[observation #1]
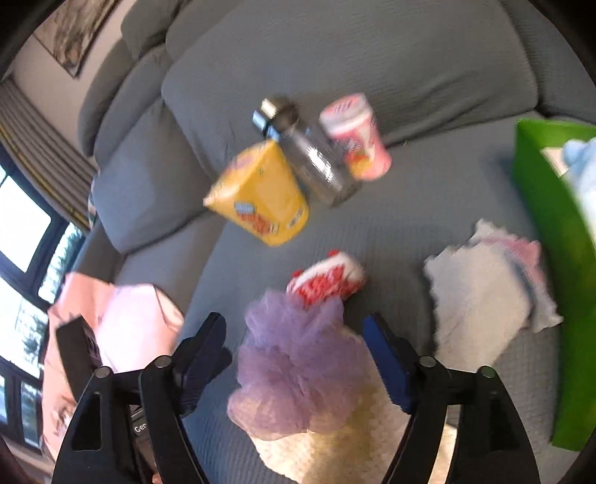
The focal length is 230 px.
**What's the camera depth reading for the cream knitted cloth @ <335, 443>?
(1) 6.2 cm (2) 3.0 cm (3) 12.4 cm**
3

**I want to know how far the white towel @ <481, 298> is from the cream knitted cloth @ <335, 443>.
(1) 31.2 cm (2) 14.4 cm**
2

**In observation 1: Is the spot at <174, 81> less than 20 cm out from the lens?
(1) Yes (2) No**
2

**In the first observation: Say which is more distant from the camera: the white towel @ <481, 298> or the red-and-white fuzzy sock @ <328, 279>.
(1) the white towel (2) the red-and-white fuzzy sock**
2

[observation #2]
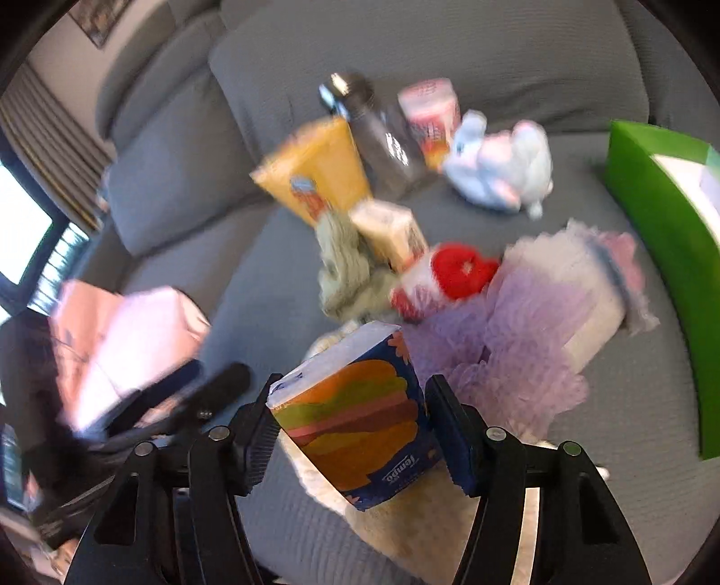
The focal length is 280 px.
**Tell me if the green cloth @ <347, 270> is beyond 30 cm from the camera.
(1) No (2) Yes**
1

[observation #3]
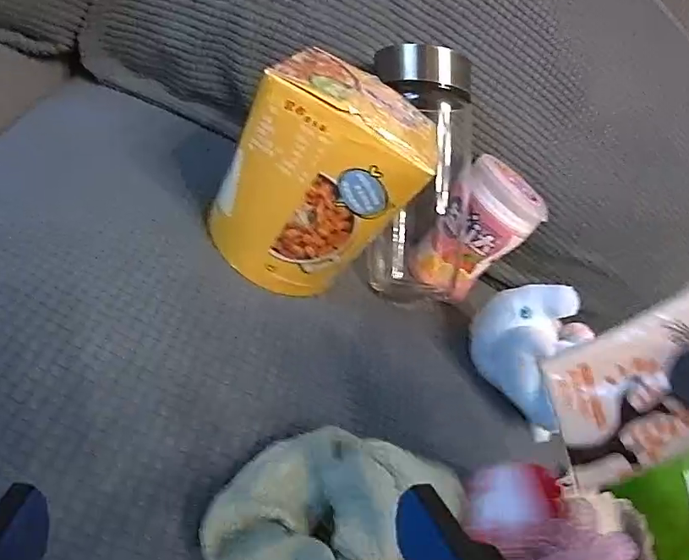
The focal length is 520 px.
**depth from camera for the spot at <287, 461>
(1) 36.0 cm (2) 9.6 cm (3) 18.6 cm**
3

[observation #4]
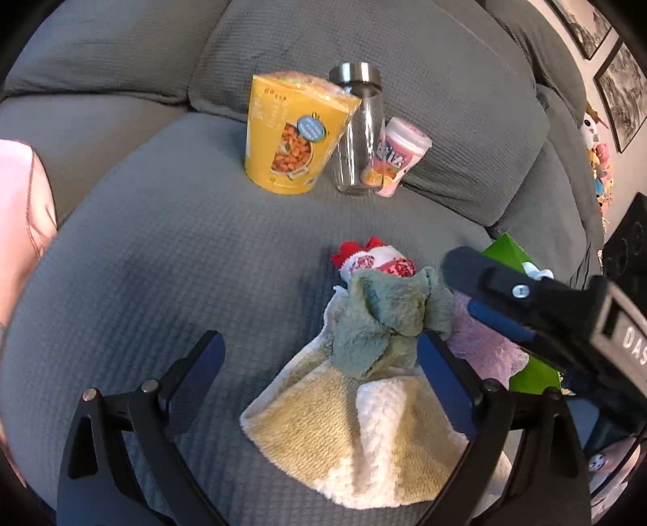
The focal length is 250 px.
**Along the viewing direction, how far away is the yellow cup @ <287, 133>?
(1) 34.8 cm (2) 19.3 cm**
2

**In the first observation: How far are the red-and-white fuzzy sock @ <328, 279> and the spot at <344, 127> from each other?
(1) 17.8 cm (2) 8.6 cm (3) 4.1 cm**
1

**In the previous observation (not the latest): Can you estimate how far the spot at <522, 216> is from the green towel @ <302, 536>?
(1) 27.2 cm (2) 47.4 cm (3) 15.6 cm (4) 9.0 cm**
1

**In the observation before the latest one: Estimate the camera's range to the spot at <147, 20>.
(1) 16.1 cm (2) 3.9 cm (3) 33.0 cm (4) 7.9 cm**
3

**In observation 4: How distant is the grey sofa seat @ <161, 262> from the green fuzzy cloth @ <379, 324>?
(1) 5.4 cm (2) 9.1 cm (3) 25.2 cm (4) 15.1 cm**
4

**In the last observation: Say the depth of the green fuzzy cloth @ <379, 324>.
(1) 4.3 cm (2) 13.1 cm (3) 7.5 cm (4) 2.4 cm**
2

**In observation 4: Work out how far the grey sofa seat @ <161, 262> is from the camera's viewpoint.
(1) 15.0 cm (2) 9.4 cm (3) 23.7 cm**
1

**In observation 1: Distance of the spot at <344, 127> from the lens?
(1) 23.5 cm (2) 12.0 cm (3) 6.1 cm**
1

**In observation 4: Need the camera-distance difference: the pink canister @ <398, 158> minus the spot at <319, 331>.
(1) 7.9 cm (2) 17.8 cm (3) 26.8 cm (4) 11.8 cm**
4

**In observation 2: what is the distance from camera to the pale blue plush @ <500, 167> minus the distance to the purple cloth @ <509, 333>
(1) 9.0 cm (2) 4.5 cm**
2

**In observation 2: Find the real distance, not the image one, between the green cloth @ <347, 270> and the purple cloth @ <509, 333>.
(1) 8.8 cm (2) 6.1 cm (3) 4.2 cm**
1

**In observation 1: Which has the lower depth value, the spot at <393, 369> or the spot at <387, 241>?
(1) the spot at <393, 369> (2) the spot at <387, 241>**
1

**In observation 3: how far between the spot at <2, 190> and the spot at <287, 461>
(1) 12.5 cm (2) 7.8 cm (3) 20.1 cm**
3

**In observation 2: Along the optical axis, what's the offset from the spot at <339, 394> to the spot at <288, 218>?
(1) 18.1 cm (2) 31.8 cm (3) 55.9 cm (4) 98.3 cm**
2

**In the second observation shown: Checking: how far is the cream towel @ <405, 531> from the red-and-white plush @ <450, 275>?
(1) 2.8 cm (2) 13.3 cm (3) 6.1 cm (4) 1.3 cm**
2

